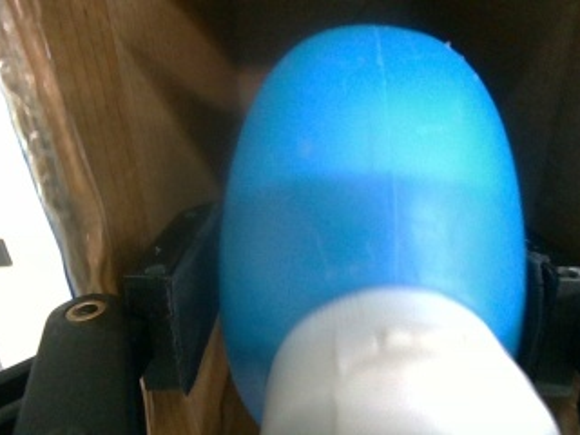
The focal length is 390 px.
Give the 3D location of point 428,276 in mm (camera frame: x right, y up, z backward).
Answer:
(23, -10, -64)

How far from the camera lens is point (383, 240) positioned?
65 millimetres

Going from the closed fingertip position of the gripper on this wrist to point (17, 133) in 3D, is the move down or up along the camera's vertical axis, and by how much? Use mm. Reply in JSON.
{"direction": "up", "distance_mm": 19}

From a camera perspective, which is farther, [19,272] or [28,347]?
[28,347]

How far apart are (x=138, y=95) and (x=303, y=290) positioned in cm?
4.6

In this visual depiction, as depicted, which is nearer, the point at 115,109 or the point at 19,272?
the point at 115,109

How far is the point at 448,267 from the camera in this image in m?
0.065

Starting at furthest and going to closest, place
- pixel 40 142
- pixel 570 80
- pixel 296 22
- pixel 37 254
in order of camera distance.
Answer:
1. pixel 37 254
2. pixel 296 22
3. pixel 570 80
4. pixel 40 142

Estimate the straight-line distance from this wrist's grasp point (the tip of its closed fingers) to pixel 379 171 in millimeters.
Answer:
50

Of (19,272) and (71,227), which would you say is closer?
(71,227)

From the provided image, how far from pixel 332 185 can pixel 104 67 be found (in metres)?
0.044

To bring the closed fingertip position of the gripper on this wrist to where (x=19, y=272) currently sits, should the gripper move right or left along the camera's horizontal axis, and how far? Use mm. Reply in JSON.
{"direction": "left", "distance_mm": 195}

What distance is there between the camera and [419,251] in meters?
0.064

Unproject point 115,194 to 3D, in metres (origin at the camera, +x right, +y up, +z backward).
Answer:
(-0.030, 0.004, -0.070)

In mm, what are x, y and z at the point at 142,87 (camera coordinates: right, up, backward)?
(-27, 24, -73)

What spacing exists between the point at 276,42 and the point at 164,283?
169 mm

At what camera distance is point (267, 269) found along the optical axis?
2.76 inches

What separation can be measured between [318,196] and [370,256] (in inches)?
0.53

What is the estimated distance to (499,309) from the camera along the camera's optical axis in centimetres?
6.7

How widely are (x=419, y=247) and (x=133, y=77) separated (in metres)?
0.058

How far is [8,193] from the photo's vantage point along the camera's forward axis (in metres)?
0.246

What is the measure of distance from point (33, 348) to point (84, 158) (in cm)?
29.9

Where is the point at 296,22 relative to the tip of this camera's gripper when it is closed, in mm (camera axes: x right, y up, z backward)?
(-10, 105, -83)

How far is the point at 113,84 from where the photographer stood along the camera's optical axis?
7.2cm

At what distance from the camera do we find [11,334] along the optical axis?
0.290m

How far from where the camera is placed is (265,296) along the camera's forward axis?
0.230ft

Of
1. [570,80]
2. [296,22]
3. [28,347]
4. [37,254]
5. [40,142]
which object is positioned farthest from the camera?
[28,347]
